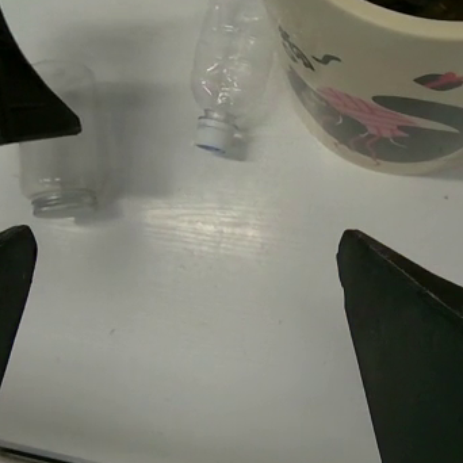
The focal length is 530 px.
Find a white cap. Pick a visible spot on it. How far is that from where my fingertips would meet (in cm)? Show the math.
Where the fingertips would meet: at (183, 241), depth ≈ 14.9 cm
White cap: at (214, 136), depth ≈ 41.8 cm
Ahead = object depth - fingertip depth = 41.8 - 14.9 = 26.9 cm
Right of the fingertips ≈ 1.4 cm
Down from the fingertips ≈ -4.8 cm
Total distance = sqrt(ahead^2 + right^2 + down^2) = sqrt(26.9^2 + 1.4^2 + (-4.8)^2) = 27.4 cm
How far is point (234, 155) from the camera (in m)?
0.454
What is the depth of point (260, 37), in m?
0.463
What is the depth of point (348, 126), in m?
0.335
